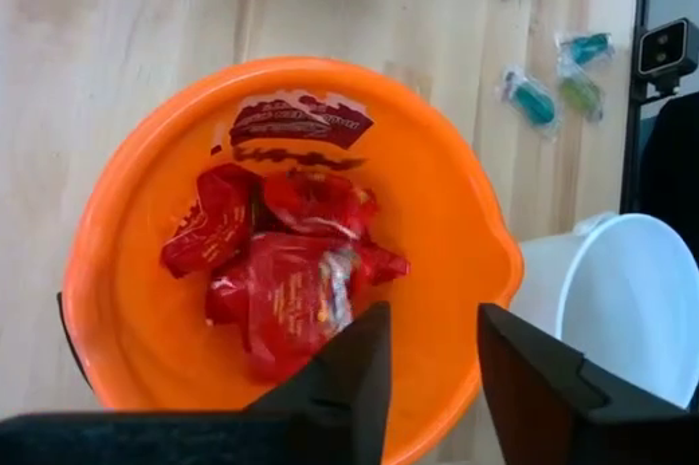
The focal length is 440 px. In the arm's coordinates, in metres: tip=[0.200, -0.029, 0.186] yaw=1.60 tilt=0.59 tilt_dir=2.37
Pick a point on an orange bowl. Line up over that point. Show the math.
Orange bowl: at (161, 362)
Spot straight below the gripper: (310, 293)
Offset right in the picture: about -0.067 m
Offset up in the picture: about -0.023 m
Picture right, in the arm's axes = (cos(yaw), sin(yaw)) = (cos(1.60), sin(1.60)) = (-0.029, 1.000)
Picture up, in the arm's axes = (-sin(yaw), cos(yaw)) = (-1.000, -0.029)
Move = offset right * picture right + offset up * picture up = -0.067 * (-0.029, 1.000) + (-0.023) * (-1.000, -0.029) = (0.025, -0.066) m
New position = tip + move = (0.200, -0.029) + (0.025, -0.066) = (0.225, -0.095) m
Distance to move = sqrt(0.025^2 + (-0.066)^2) = 0.071 m
Already lined up (within 0.02 m)? 0.071 >= 0.02, so no
